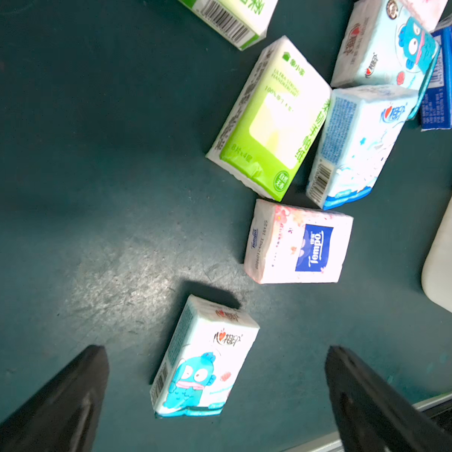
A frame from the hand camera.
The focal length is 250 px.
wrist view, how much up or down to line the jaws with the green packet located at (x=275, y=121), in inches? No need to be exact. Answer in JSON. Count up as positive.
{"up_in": 3}
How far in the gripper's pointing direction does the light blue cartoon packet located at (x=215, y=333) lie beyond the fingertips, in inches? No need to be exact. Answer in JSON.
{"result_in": 2}
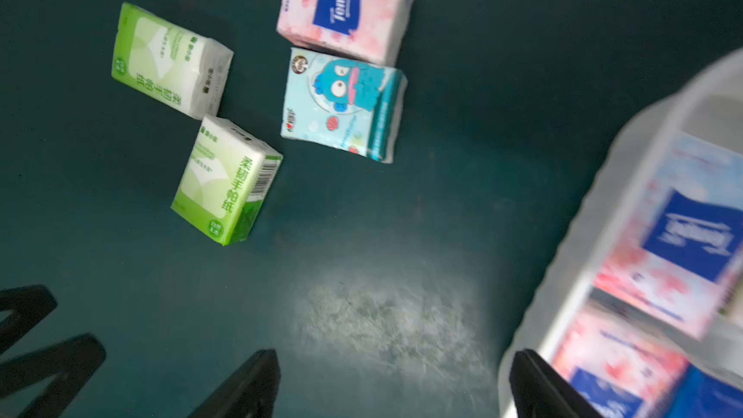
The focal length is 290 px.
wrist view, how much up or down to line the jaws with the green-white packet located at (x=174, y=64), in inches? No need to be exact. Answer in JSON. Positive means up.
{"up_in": 3}
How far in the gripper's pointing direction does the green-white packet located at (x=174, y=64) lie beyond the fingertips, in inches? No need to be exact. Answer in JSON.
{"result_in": 6}
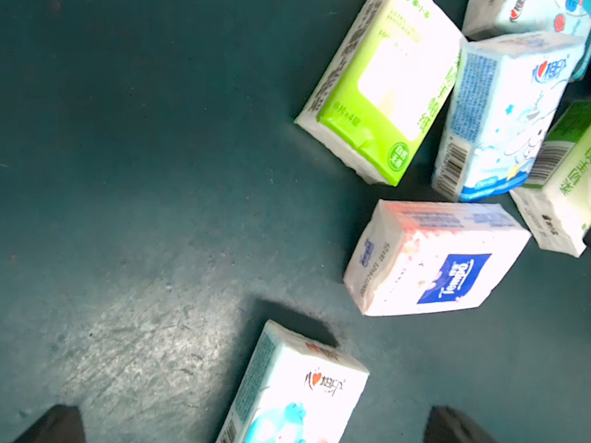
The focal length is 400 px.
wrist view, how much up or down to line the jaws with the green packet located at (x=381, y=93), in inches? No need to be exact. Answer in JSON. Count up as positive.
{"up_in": 2}
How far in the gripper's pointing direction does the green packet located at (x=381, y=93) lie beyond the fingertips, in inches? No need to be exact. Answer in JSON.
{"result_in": 4}
